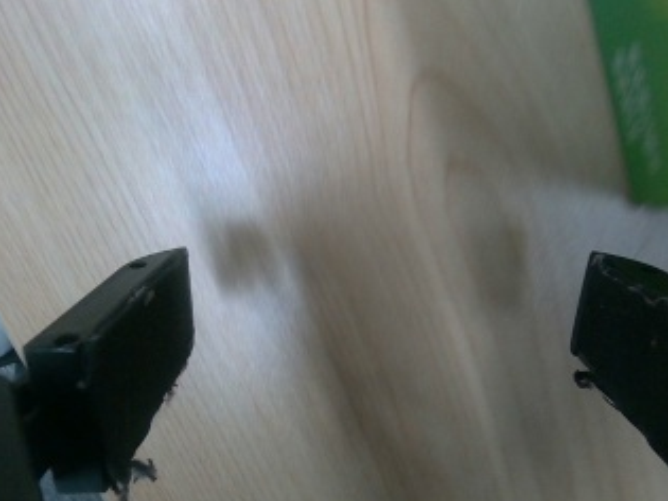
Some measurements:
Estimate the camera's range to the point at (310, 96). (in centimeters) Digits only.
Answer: 10.7
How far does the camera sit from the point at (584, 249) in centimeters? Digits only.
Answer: 11.2
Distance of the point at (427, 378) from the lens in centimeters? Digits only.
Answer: 12.1
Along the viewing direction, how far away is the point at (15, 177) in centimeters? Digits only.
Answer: 11.4
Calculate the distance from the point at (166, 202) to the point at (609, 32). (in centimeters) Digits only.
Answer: 10.7
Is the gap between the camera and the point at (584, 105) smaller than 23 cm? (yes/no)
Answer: yes
